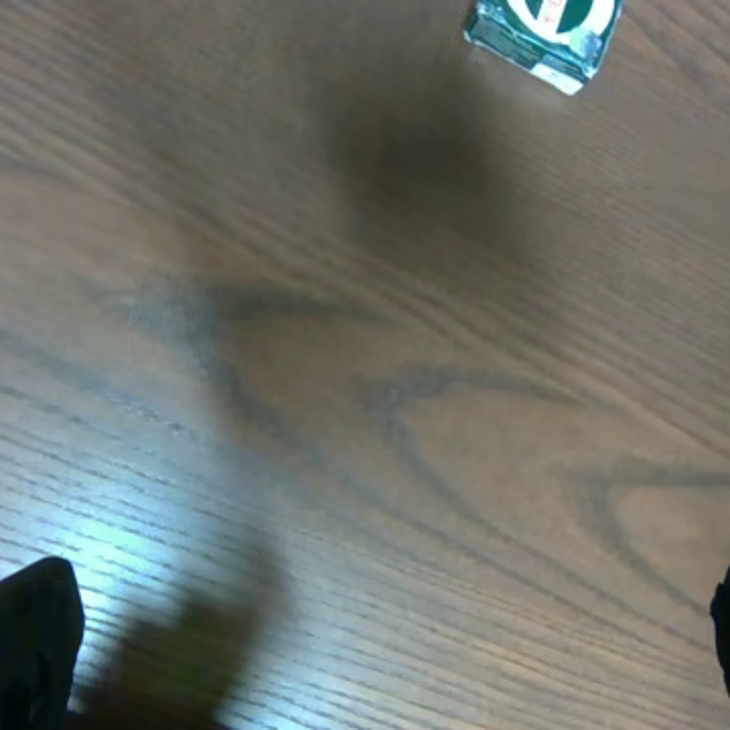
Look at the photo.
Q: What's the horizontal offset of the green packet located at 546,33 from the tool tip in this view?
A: right 0.069m
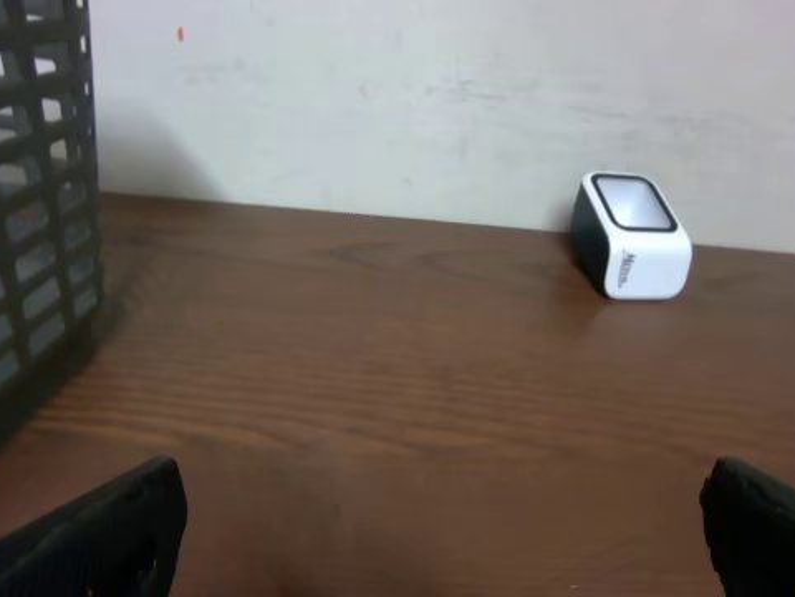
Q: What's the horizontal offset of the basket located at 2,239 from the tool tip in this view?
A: left 0.211m
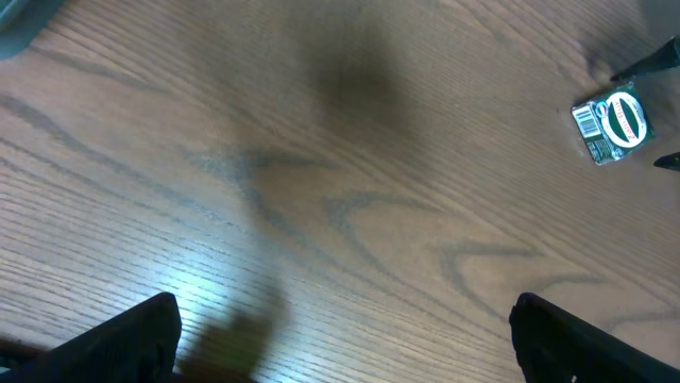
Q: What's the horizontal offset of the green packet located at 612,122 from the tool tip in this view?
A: right 0.265m
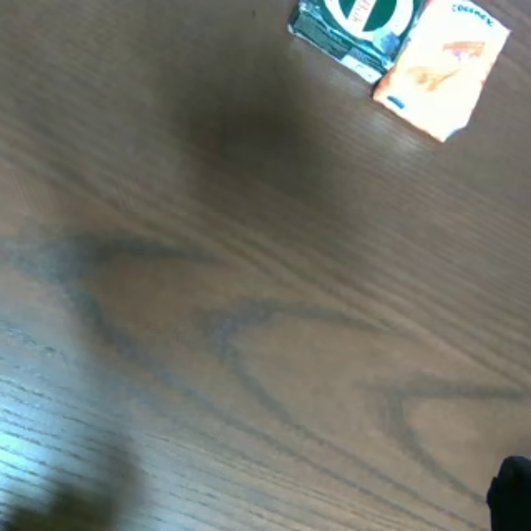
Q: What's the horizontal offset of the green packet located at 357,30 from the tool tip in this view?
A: right 0.072m
